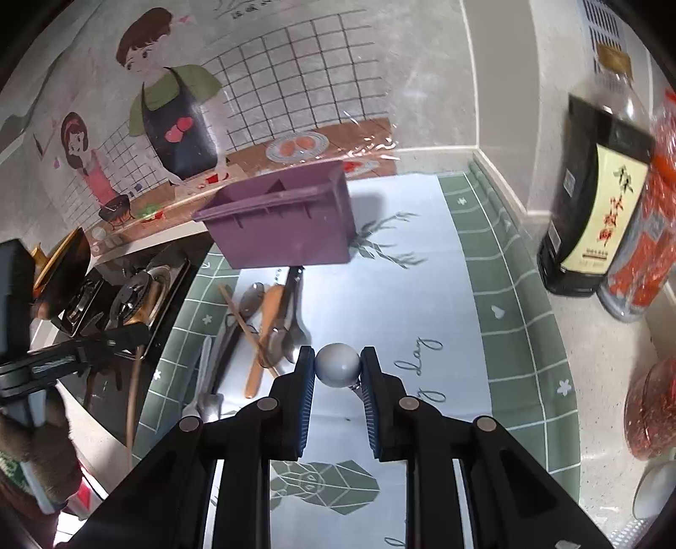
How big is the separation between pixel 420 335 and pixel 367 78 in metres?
0.369

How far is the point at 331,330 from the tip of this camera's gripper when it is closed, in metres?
0.135

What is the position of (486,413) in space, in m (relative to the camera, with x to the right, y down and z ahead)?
(0.123, 0.104, 0.170)

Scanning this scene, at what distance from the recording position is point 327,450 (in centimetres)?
18.7

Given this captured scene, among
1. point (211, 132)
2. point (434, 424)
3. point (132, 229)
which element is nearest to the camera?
point (434, 424)

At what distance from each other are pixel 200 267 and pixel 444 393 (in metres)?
0.384

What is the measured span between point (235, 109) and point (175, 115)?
13.9 cm

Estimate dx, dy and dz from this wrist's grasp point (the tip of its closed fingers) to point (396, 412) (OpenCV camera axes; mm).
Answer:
(18, 4, -54)

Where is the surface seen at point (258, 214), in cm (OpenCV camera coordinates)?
(-8.9, -8.2, 27.7)

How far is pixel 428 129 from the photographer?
1.148 feet

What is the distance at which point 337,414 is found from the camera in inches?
8.11

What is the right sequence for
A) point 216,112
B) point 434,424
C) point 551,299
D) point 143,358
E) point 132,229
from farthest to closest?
point 132,229 → point 216,112 → point 143,358 → point 551,299 → point 434,424

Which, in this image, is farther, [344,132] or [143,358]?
[344,132]

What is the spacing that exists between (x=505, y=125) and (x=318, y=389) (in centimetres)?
37.6

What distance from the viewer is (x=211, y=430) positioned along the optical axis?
0.066 meters

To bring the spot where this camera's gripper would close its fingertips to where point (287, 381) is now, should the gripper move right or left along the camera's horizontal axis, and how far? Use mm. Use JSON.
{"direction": "left", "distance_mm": 20}

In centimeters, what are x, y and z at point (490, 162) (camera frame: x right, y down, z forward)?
(23.3, -18.9, 31.1)

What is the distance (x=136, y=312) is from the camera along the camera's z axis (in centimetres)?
33.1

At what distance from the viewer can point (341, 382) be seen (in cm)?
11.3

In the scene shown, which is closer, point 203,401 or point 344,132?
point 203,401

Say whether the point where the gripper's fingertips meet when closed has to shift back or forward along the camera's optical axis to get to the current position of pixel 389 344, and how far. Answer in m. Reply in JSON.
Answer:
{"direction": "forward", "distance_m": 0.110}

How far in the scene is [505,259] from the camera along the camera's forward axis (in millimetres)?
250

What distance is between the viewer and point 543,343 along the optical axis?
0.576 feet

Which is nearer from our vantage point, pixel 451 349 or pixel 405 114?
pixel 451 349

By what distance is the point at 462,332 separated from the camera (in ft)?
0.740

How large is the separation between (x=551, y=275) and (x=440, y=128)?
288mm

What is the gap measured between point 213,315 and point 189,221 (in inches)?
14.13
